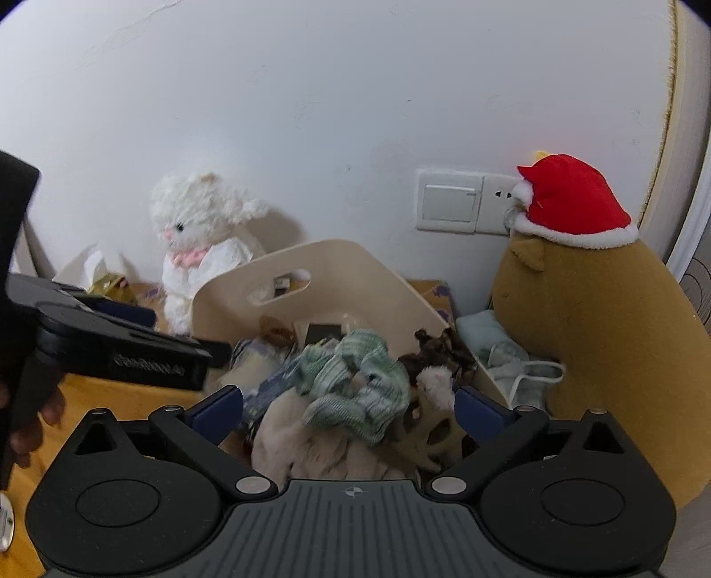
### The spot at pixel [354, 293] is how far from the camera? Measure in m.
0.411 m

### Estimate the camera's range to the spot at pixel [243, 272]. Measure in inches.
14.0 in

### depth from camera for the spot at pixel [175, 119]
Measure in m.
0.343 m

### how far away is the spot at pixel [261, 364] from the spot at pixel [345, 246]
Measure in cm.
16.4 cm

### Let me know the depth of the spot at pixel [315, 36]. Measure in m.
0.276 m

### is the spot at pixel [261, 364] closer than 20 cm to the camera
no

